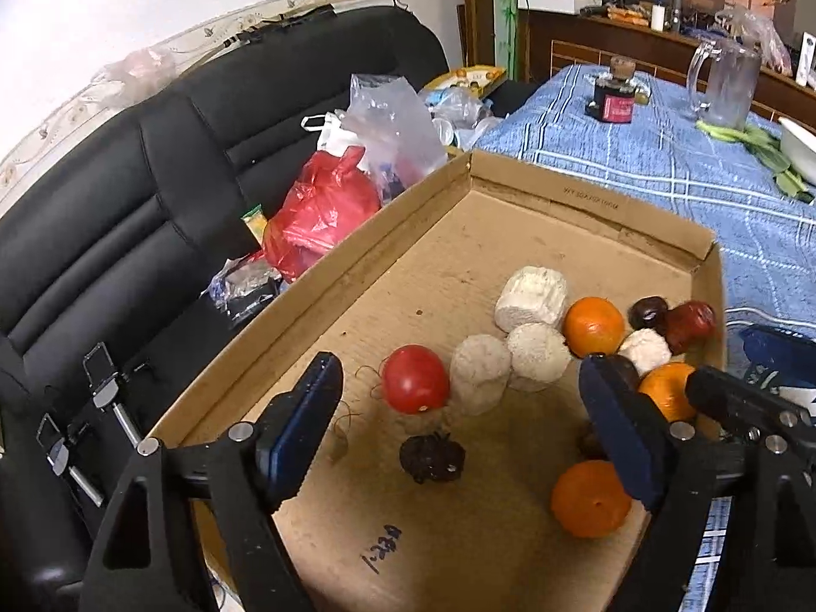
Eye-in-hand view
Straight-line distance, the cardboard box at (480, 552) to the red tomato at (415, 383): 7.9 centimetres.
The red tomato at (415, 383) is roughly 2.8 centimetres across.
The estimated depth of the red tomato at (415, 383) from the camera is 14.3 centimetres.
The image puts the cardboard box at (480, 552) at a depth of 11.0 centimetres.
